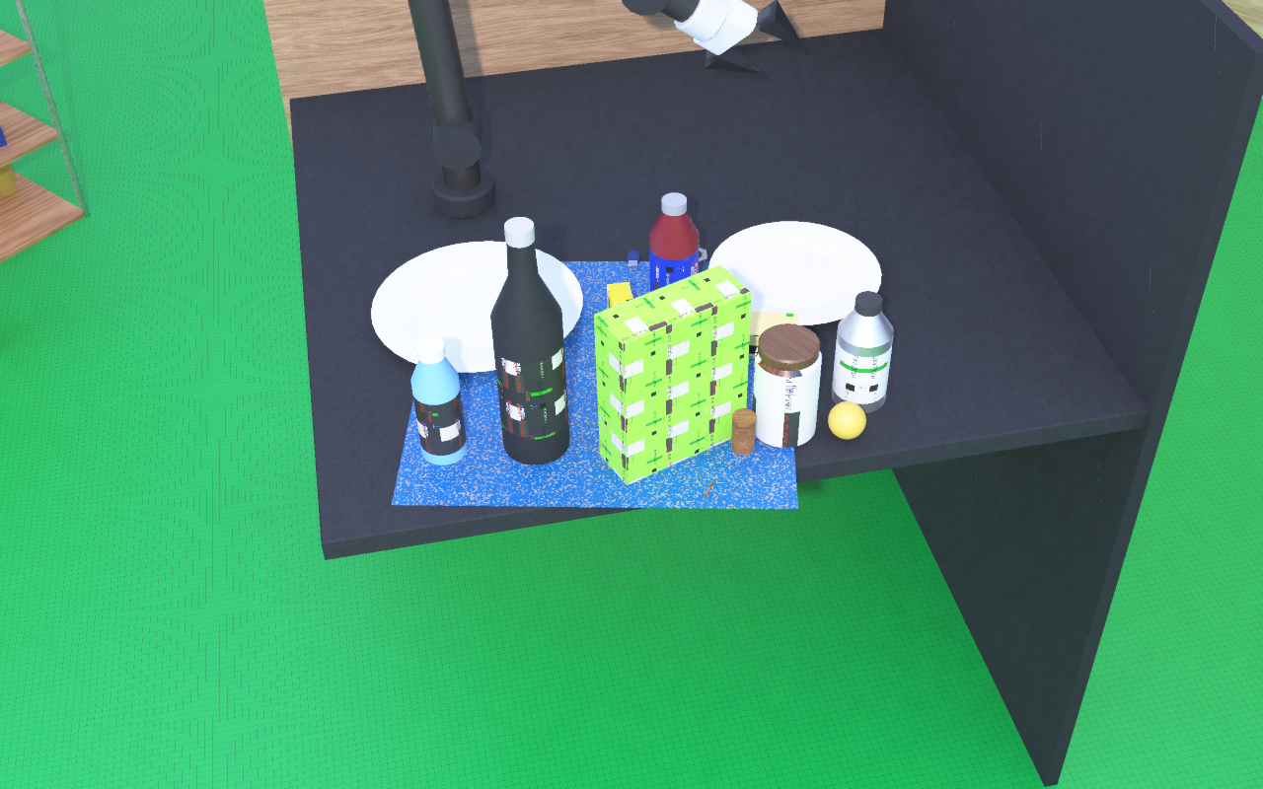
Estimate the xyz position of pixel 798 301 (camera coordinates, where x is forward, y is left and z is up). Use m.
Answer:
(1.893, -0.211, 0.117)

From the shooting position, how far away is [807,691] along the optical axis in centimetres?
236.4

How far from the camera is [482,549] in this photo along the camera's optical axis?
2.601 m

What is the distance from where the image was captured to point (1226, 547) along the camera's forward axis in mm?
2574

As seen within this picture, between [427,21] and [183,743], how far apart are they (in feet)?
3.867

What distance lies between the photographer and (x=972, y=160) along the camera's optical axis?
2135mm

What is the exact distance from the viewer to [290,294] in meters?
3.151

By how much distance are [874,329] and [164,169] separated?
2.338 m

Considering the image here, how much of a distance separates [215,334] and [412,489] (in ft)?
5.037

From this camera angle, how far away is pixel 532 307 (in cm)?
155.5

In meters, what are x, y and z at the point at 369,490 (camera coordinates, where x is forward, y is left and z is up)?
(1.663, 0.290, -0.106)

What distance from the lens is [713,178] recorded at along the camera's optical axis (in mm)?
2113

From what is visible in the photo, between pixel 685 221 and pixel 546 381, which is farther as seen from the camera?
pixel 685 221

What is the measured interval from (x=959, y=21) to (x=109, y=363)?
1.801 meters

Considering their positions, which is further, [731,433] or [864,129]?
[864,129]

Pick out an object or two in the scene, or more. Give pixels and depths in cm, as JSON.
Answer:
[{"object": "jar", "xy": [786, 385], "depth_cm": 163.0}, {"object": "cylinder", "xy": [743, 431], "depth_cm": 166.8}]

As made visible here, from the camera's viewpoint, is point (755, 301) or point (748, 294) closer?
point (748, 294)

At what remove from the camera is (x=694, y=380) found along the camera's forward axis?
5.306ft
